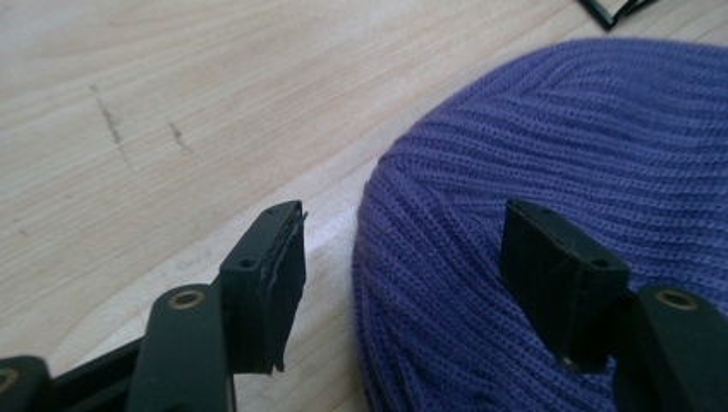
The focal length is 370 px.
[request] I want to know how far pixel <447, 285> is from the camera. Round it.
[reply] around 10 centimetres
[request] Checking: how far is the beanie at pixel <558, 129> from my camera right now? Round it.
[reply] around 13 centimetres
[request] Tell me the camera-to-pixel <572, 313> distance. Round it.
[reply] around 7 centimetres
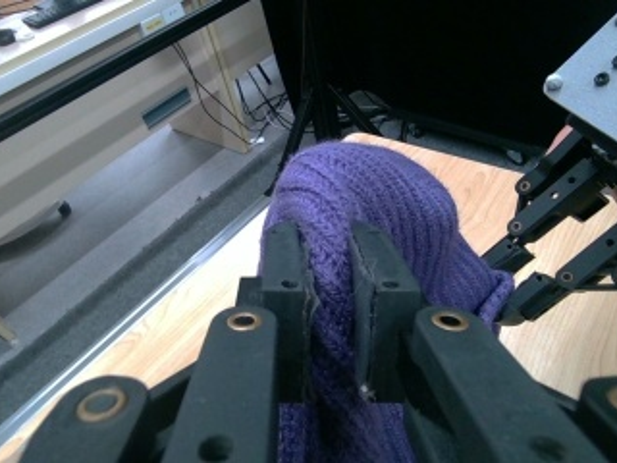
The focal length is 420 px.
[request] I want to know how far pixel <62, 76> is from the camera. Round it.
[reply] around 115 centimetres
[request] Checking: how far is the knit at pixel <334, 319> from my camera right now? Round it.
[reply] around 9 centimetres
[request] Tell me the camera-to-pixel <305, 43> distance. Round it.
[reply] around 139 centimetres
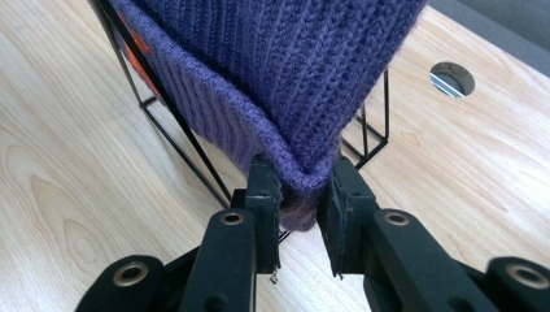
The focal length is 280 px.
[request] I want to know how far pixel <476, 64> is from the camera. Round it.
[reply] around 32 centimetres
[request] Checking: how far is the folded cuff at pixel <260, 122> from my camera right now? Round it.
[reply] around 8 centimetres
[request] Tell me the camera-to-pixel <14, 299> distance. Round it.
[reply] around 21 centimetres
